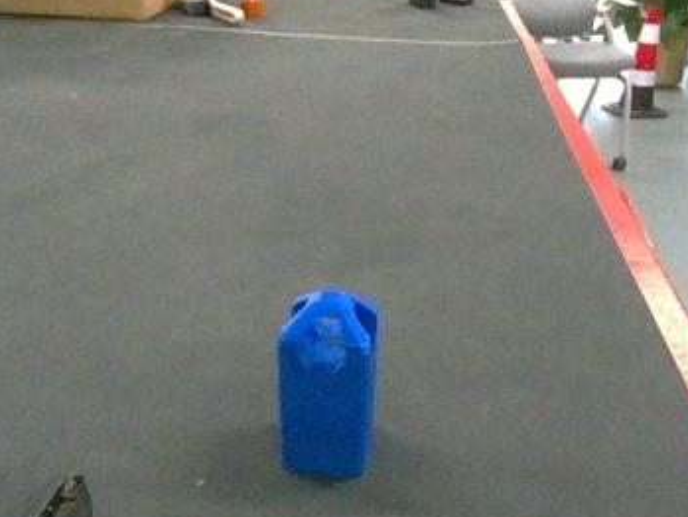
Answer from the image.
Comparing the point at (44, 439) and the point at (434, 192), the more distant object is the point at (434, 192).
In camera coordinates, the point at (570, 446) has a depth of 44 centimetres.
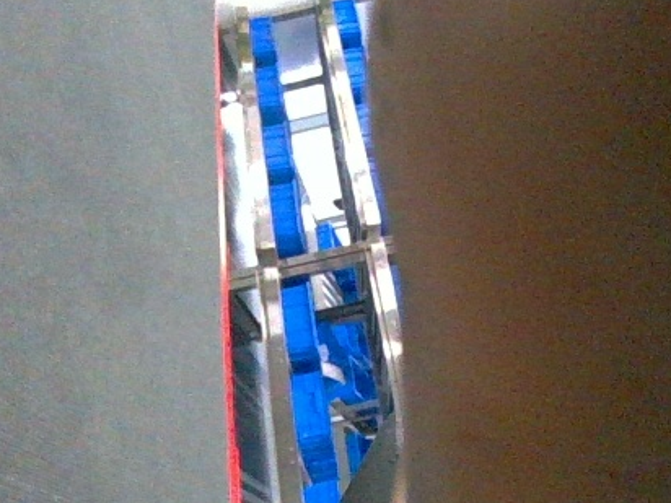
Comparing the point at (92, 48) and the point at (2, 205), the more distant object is the point at (92, 48).
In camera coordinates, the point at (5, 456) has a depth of 33 centimetres.
